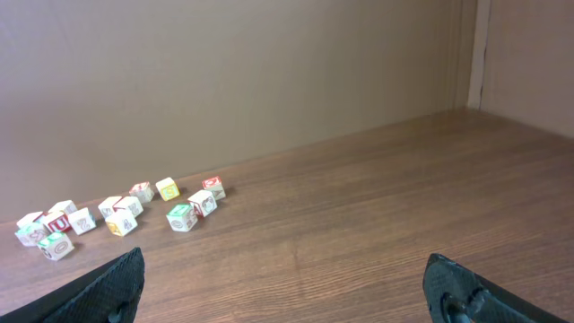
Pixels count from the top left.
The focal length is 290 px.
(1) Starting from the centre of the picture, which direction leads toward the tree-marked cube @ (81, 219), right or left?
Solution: left
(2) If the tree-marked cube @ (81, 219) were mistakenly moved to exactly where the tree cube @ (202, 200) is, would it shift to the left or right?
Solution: right
